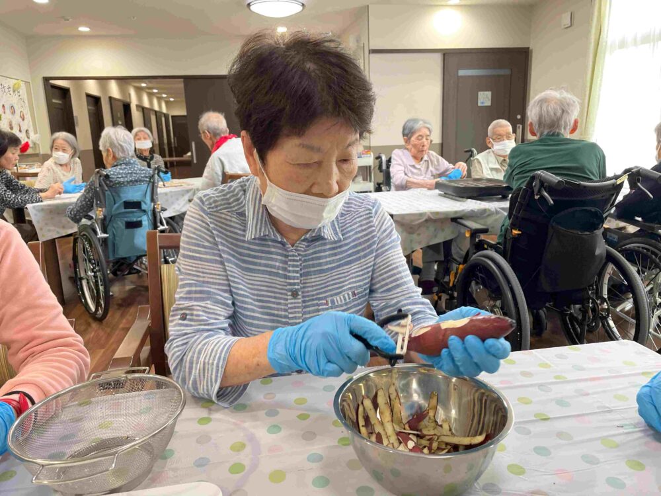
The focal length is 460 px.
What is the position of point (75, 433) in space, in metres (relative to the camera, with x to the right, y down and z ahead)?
(-0.38, 0.27, 0.68)

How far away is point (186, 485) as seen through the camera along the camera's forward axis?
560 millimetres

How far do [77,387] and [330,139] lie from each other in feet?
1.91

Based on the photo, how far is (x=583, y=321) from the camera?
2.13m

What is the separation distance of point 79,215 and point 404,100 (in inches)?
165

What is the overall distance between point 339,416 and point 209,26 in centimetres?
638

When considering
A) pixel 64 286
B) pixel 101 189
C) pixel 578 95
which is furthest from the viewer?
pixel 578 95

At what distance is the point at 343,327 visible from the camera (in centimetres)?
73

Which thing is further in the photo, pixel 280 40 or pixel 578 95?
pixel 578 95

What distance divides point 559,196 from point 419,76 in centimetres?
451

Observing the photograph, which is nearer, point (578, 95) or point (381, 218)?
point (381, 218)

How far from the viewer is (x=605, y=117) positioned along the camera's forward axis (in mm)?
4367

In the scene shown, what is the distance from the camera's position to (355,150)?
0.90 m

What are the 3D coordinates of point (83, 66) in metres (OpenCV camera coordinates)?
(-3.41, -2.51, 6.34)

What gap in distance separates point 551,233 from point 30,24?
6397 mm

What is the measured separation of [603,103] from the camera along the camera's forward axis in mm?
4371

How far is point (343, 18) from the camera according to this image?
5.95 metres

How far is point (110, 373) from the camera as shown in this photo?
755 millimetres

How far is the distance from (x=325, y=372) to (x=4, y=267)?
26.5 inches

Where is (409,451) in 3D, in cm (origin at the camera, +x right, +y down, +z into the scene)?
(10, 27, 61)

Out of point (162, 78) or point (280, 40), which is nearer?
point (280, 40)

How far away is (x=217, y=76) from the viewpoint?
6672 mm

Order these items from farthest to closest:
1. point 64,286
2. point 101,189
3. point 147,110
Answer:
point 147,110 > point 64,286 > point 101,189
